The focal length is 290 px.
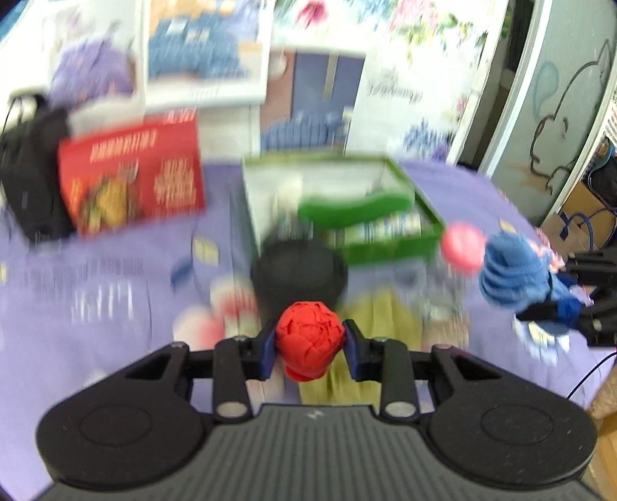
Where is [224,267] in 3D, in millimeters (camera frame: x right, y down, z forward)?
(-124, 15, 369)

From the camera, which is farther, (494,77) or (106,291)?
(494,77)

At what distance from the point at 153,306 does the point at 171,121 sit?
0.257 metres

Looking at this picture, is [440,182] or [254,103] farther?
[440,182]

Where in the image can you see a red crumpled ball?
(309, 340)

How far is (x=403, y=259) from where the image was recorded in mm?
432

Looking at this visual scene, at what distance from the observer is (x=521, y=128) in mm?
667

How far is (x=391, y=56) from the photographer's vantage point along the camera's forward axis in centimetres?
43.7

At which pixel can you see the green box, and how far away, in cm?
(390, 245), 39.2 cm

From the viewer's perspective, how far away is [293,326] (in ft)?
0.402

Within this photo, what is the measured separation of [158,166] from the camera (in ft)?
1.168

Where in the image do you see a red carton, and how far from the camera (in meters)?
(133, 177), 0.348 meters

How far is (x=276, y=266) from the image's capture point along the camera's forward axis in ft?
0.767

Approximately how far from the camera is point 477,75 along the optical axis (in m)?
0.507

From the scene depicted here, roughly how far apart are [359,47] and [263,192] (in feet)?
1.076

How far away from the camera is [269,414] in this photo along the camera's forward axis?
0.191 ft

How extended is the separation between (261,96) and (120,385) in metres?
0.477

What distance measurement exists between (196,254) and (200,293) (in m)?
0.066

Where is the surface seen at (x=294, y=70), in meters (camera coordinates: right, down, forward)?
(-0.039, -0.317, 0.415)

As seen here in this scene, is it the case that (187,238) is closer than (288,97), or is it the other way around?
(187,238)

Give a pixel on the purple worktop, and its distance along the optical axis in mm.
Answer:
(96, 269), 323 mm
